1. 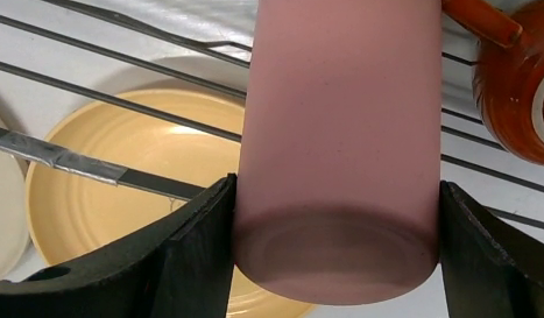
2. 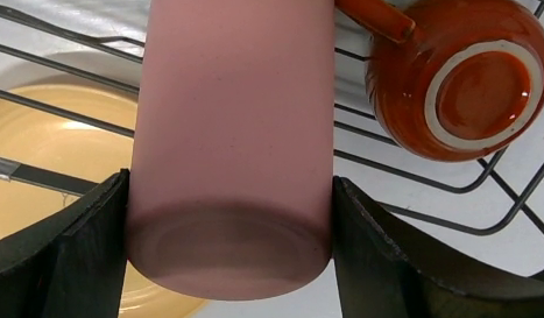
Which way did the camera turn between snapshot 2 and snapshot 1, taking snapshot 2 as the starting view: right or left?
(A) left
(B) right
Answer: A
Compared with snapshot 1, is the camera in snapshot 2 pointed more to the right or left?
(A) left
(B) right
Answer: B
